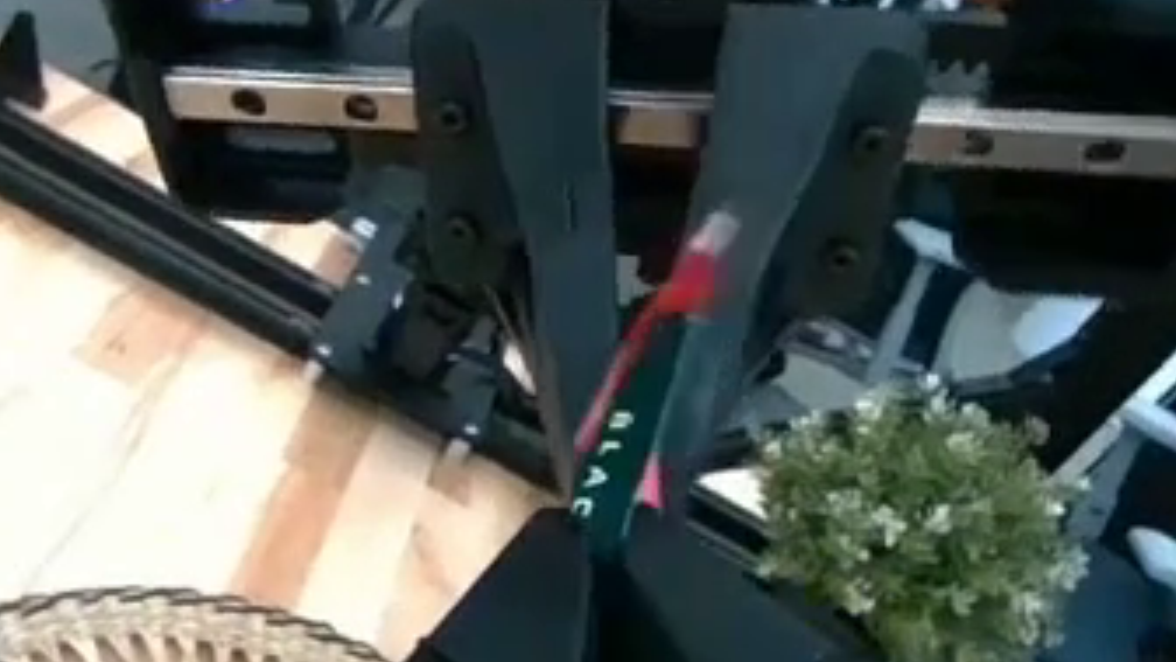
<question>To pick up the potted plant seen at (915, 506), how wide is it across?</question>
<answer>17.8 centimetres</answer>
